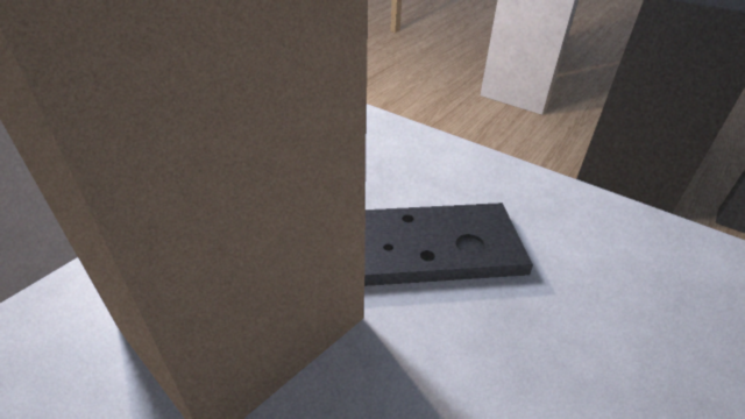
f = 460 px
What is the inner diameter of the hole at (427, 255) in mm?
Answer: Around 11 millimetres
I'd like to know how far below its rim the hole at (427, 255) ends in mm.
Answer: Around 8 millimetres
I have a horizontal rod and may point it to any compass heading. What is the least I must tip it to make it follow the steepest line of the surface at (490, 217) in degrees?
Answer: Around 0°
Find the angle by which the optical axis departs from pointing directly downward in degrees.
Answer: Around 50°
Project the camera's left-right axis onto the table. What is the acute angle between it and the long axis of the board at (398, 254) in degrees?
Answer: Around 6°
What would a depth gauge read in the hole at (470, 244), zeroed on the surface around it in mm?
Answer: Around 3 millimetres
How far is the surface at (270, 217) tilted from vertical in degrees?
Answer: Around 0°
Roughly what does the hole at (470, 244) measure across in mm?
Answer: Around 21 millimetres
